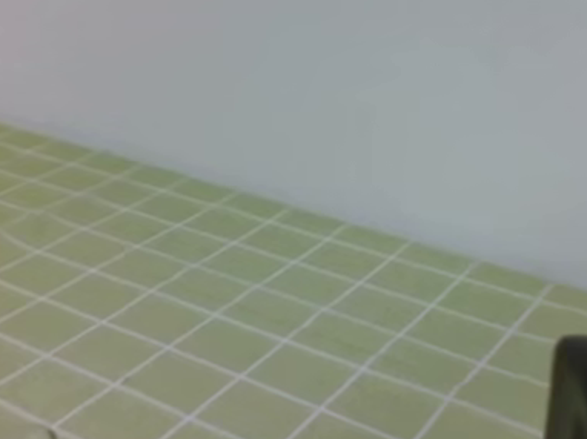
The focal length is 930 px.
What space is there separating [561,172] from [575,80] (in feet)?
0.181

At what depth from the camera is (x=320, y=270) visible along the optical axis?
1.839 ft

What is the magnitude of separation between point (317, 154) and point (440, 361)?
201 mm

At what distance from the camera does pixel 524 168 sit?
549 mm

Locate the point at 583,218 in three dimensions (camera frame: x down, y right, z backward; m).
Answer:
(0.000, 0.168, -0.540)

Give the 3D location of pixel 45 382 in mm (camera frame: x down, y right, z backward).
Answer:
(79, -119, -453)

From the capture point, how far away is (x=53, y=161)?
2.362 ft

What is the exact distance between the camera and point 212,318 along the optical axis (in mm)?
508

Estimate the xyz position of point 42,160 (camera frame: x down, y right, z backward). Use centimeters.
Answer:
(-4.6, -19.3, -72.3)

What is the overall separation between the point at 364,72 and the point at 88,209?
0.689 ft

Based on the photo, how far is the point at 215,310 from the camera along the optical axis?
51.7 centimetres

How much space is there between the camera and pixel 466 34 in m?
0.538

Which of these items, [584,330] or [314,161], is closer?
[584,330]

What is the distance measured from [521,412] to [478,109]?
0.192 meters

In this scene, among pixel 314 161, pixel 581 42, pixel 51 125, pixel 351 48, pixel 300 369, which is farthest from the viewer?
pixel 51 125

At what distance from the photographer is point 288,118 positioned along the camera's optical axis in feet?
2.069

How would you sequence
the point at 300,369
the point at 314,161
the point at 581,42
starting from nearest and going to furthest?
the point at 300,369 → the point at 581,42 → the point at 314,161

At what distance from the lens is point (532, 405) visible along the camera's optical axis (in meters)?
0.442

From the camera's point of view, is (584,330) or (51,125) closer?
(584,330)

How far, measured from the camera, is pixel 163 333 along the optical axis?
494mm

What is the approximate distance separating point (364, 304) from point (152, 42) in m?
0.271

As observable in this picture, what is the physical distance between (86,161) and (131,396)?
0.316 meters

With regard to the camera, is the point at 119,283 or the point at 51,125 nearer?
the point at 119,283
